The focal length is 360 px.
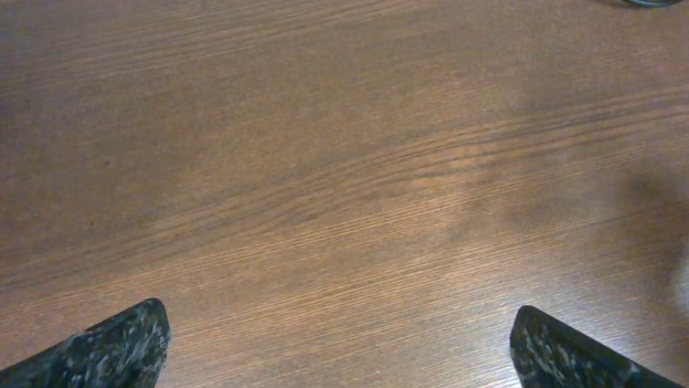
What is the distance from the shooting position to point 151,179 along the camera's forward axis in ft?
0.99

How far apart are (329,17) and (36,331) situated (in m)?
0.36

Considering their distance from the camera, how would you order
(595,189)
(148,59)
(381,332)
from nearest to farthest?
(381,332), (595,189), (148,59)

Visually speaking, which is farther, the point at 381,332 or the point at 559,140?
the point at 559,140

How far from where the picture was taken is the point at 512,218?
0.30 metres

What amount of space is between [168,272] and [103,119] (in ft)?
0.49

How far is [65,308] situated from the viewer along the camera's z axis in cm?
28.1

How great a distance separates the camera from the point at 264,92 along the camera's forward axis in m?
0.32

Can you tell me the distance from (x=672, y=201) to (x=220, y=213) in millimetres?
385

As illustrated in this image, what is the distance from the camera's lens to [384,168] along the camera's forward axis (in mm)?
307

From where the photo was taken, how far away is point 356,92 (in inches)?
12.65

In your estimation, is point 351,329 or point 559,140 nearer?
point 351,329

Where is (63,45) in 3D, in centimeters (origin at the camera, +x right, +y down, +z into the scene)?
(-25.8, -13.6, 32.9)

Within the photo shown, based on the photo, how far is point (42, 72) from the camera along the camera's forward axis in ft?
1.06

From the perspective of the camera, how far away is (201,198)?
300 millimetres

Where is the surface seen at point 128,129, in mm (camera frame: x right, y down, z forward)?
(-188, -56, 312)

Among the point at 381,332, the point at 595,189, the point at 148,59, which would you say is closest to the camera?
the point at 381,332

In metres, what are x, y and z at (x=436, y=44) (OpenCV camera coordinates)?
(0.086, -0.139, 0.332)

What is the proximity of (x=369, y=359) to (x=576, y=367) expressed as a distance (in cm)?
22.6

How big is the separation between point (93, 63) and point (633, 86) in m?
0.49

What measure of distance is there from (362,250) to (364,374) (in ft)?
0.31

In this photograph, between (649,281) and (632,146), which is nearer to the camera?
(649,281)

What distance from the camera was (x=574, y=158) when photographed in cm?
30.9
